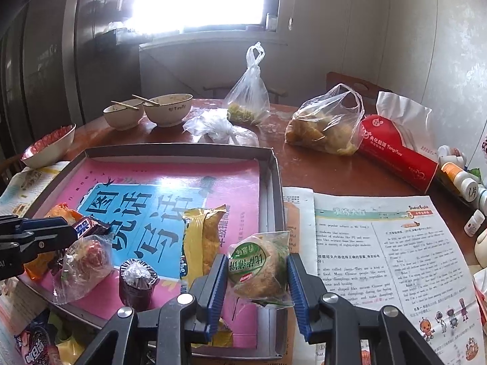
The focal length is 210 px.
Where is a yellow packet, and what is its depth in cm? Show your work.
Position in the image: (202, 236)
Opposite edges: (182, 245), (219, 246)
Span in pixels = √((219 - 182)² + (246 - 245)²) = 37 px
Physical span ≈ 2.6 cm
Depth = focal length · physical span / span in pixels = 210 · 2.6 / 37 = 14.8 cm
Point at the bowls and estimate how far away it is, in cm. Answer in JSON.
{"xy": [165, 109], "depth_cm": 34.9}
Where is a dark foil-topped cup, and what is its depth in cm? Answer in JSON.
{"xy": [137, 281], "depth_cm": 10.6}
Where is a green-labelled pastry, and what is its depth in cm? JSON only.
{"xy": [258, 268], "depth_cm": 10.9}
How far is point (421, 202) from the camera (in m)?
0.243
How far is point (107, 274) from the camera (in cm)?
12.1
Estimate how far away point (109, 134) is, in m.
0.373
